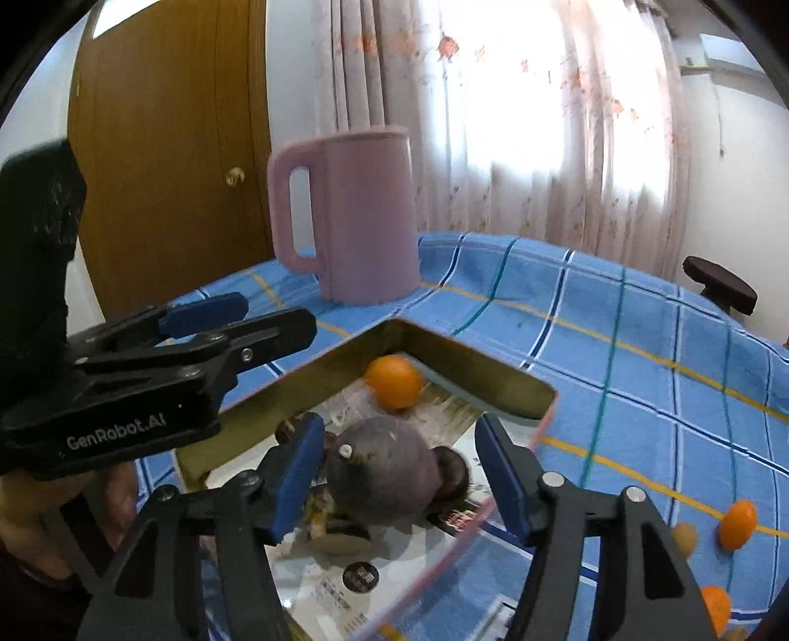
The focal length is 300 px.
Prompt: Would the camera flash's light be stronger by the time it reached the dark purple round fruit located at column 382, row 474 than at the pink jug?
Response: yes

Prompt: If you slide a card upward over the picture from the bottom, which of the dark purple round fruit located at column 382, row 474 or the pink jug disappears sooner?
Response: the dark purple round fruit

